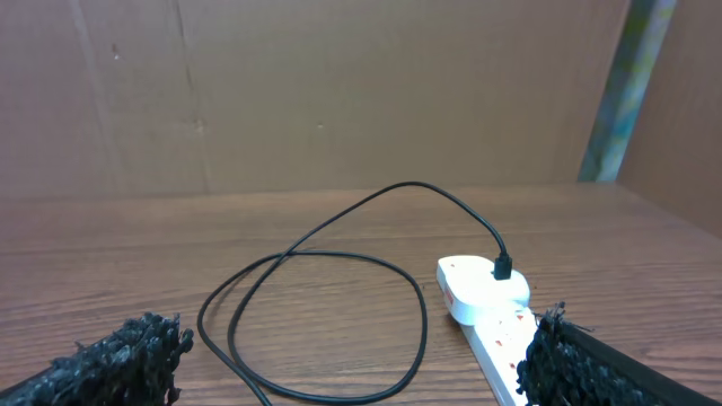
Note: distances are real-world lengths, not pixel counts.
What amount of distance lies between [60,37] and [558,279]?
726 mm

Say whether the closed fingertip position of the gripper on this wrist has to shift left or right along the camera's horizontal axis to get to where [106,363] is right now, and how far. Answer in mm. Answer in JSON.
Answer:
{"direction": "left", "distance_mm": 47}

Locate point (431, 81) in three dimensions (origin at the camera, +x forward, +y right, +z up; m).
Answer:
(0.582, 0.117, 0.190)

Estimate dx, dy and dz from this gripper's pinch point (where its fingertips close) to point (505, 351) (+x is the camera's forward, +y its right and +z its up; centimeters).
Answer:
(19.3, 11.7, -8.4)

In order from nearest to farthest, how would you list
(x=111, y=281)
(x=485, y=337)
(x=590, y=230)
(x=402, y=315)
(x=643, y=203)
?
(x=485, y=337) → (x=402, y=315) → (x=111, y=281) → (x=590, y=230) → (x=643, y=203)

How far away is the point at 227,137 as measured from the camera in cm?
58.8

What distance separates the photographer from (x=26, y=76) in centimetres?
52.4

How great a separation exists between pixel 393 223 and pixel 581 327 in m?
0.260

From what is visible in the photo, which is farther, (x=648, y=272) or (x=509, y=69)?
(x=509, y=69)

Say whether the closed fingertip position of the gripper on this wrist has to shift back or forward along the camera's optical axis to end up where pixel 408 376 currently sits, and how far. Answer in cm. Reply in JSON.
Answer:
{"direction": "forward", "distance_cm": 20.0}

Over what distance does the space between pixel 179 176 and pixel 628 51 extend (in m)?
0.766

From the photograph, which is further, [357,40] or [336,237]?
[357,40]

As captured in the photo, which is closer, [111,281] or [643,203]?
[111,281]

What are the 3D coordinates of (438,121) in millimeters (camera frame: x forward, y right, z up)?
(609, 134, 133)

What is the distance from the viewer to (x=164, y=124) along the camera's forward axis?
0.571 m

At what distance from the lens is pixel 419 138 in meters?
0.618

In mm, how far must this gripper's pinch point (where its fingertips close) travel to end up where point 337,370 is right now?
235

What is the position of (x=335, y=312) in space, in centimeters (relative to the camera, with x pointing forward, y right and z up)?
(36.5, -2.2, -11.1)

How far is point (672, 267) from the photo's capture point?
433 millimetres

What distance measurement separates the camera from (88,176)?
0.593 meters

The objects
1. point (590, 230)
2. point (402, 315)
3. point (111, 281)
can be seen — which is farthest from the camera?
point (590, 230)

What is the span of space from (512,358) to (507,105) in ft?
1.476

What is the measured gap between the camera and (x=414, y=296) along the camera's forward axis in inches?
15.27

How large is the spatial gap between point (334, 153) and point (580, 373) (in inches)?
21.99

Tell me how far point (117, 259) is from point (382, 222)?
0.344 metres

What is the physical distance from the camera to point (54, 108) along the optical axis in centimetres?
54.6

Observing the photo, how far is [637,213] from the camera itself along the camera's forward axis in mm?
561
